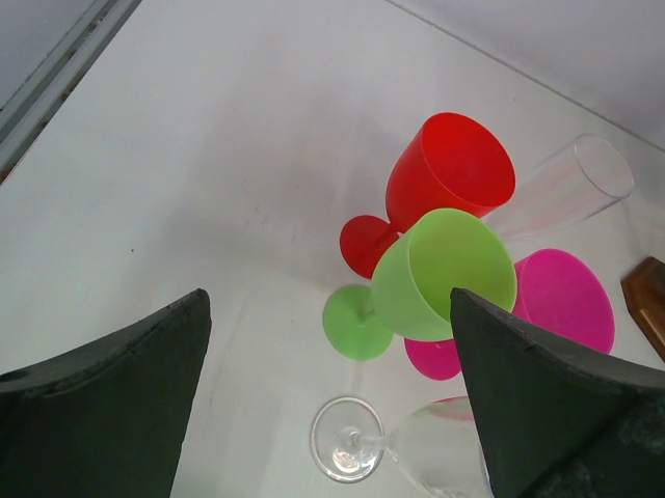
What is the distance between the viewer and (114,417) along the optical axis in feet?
0.275

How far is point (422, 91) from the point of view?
56.6cm

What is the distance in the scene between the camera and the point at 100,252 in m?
0.342

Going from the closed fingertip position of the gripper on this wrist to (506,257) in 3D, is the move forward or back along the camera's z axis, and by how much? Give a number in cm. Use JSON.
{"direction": "forward", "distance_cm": 12.5}

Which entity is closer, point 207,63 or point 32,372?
point 32,372

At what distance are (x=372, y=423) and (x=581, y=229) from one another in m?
0.422

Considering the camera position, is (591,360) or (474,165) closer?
(591,360)

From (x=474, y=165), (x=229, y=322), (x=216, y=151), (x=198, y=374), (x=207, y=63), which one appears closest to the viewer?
(x=198, y=374)

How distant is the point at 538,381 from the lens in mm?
86

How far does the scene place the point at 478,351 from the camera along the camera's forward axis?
12.1cm

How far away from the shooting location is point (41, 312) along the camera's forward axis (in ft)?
1.022

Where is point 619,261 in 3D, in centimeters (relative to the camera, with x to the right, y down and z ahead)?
(40.9, 1.7, 57.6)

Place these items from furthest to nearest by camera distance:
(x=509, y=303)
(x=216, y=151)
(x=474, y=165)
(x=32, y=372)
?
1. (x=216, y=151)
2. (x=474, y=165)
3. (x=509, y=303)
4. (x=32, y=372)

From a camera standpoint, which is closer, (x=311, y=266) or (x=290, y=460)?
(x=290, y=460)

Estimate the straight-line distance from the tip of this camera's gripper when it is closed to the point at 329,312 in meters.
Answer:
0.247

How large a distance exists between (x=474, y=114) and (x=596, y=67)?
274 millimetres

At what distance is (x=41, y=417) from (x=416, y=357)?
0.374 meters

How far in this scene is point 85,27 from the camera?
0.440 m

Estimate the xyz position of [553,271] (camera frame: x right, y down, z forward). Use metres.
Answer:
(0.160, 0.016, 0.295)

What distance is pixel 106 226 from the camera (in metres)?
0.352

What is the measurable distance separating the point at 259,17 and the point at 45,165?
1.042ft

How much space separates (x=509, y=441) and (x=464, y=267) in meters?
0.208

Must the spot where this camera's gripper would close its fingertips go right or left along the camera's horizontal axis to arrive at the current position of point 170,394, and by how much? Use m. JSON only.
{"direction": "left", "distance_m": 0.044}

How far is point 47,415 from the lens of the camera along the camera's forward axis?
6.5 centimetres

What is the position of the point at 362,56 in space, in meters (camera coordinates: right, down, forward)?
(0.036, -0.265, 0.551)

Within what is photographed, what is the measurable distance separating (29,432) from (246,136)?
409 millimetres

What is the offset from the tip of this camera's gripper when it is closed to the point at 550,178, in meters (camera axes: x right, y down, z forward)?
(0.157, -0.070, 0.140)
